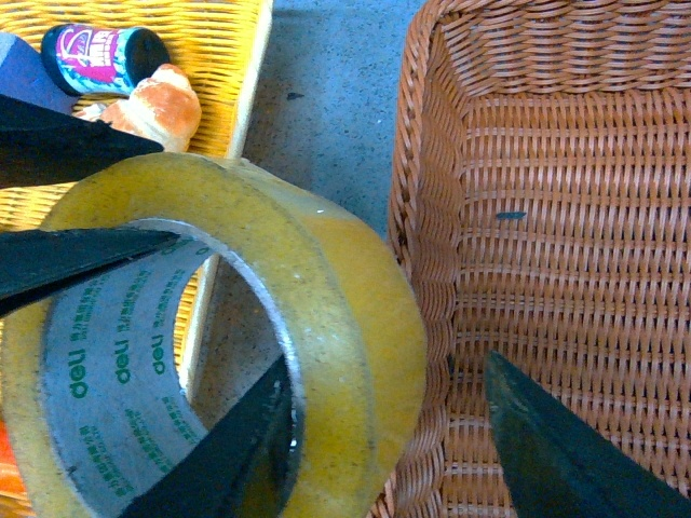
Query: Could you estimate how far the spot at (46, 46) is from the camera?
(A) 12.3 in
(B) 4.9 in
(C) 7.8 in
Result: (A) 12.3 in
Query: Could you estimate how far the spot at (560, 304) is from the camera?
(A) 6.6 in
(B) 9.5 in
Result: (B) 9.5 in
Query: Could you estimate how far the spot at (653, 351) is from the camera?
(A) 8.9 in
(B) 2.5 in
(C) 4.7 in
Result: (A) 8.9 in
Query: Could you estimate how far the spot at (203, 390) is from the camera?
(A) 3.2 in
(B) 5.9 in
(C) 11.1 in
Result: (C) 11.1 in
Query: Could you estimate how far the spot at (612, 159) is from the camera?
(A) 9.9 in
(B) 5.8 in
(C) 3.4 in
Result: (A) 9.9 in
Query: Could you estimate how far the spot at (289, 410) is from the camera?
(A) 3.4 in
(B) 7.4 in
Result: (A) 3.4 in
